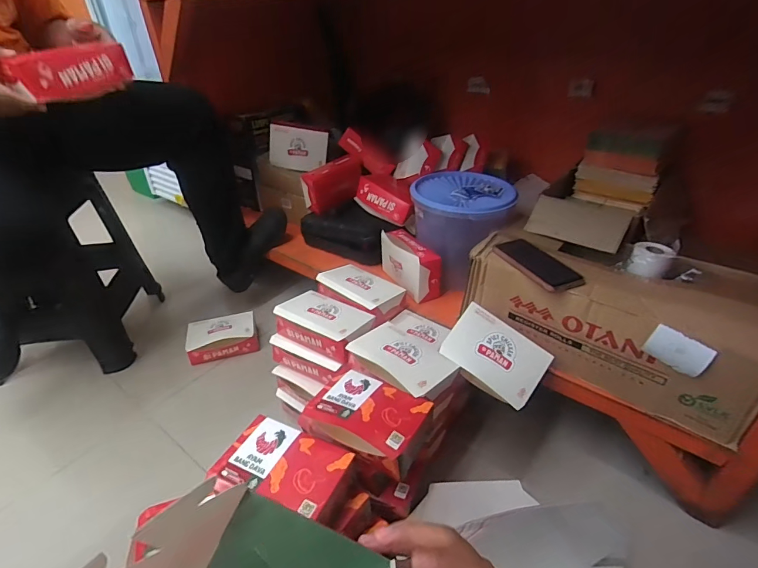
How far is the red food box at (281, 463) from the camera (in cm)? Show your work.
Opposite edges: (222, 453), (349, 495)
Physical span ≈ 18.5 cm
Span in the image = sqrt((349 - 222)^2 + (495 - 453)^2) = 134 px
Focal length ≈ 410 px
Depth = focal length * physical span / span in the image = 410 * 18.5 / 134 = 56.6 cm
